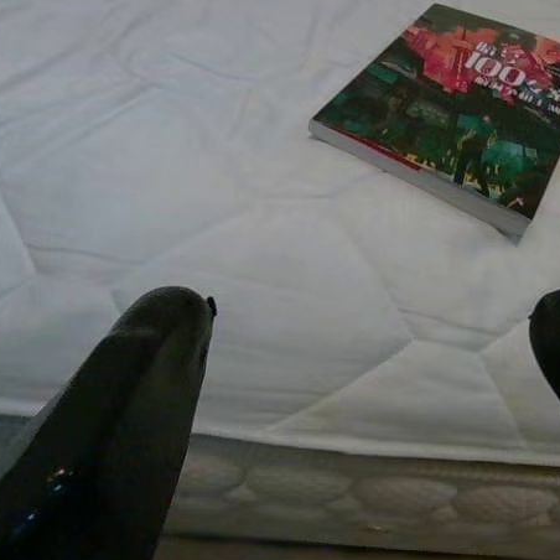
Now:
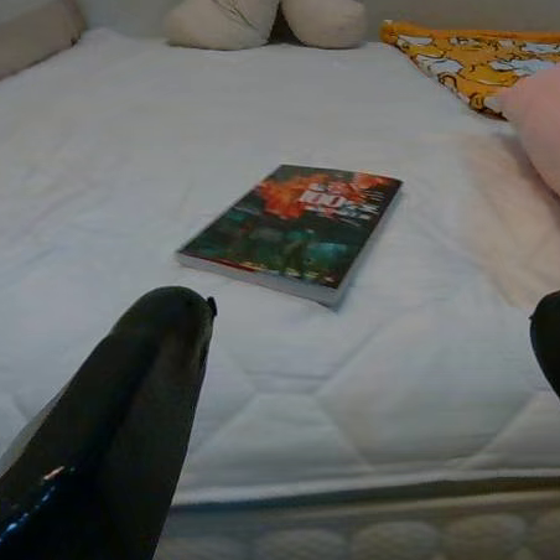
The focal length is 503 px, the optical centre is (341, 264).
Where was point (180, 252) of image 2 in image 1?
[313, 118]
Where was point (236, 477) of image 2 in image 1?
[371, 429]
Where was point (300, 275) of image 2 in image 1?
[482, 188]
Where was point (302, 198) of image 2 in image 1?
[469, 64]
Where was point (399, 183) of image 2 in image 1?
out of view
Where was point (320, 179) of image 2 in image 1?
[489, 36]
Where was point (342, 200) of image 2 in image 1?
[522, 76]
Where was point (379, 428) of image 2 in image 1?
[551, 406]
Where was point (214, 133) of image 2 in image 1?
out of view
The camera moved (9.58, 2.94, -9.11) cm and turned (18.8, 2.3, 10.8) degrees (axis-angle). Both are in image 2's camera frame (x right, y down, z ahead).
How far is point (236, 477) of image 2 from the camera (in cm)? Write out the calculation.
In image 1: (371, 429)
Lens distortion: small
Without the rotation = (371, 429) rotated by (-18.8, -2.3, -10.8) degrees = (408, 631)
Shift in x = 408 - 236 = 172 px
Pixels from centre = 408 - 341 = 67 px
Depth = (focal length · move right - pixels from centre · move ahead) / shift = (503 · 9.58 - 67 · (-9.11)) / 172 = (4818.74 - (-610.37)) / 172 = 5429.11 / 172 = 31.6 cm
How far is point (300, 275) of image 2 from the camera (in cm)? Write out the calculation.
In image 1: (482, 188)
Lens distortion: small
Without the rotation = (482, 188) rotated by (-18.8, -2.3, -10.8) degrees = (459, 330)
Shift in x = 459 - 300 = 159 px
Pixels from centre = 459 - 341 = 118 px
Depth = (focal length · move right - pixels from centre · move ahead) / shift = (503 · 9.58 - 118 · (-9.11)) / 159 = (4818.74 - (-1074.98)) / 159 = 5893.72 / 159 = 37.1 cm
